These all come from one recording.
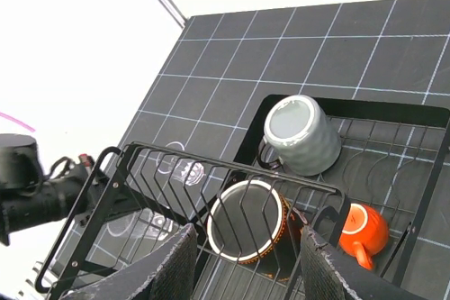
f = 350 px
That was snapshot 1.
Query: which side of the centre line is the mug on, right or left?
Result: Right.
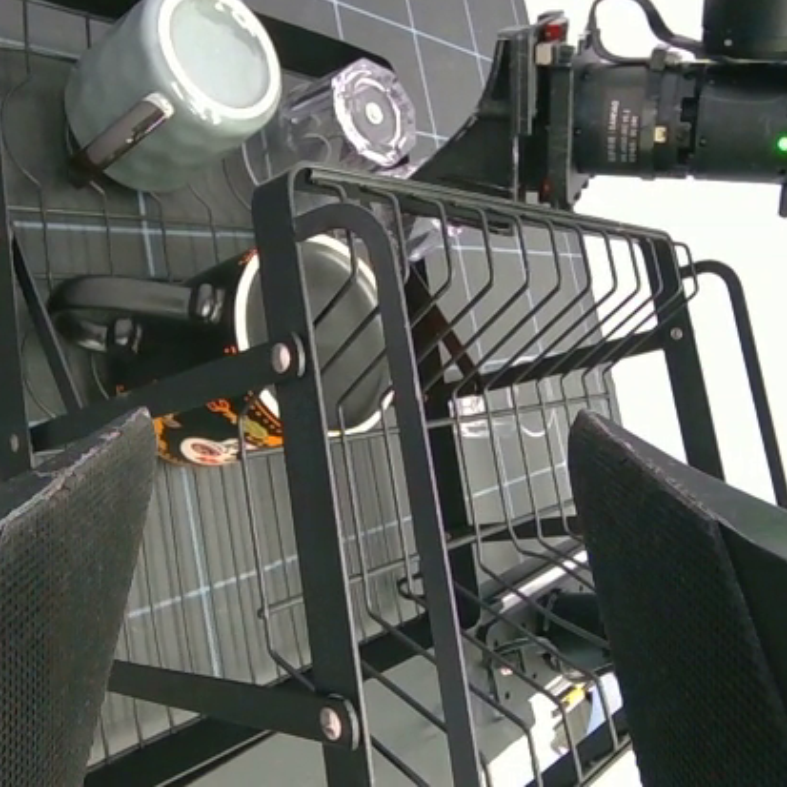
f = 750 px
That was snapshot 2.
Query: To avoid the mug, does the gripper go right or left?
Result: Right.
